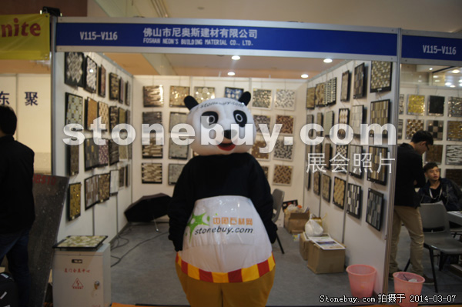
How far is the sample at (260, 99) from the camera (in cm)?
602.4
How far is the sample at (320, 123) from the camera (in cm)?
517.0
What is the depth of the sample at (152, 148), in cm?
590.0
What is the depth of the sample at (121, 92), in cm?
505.0
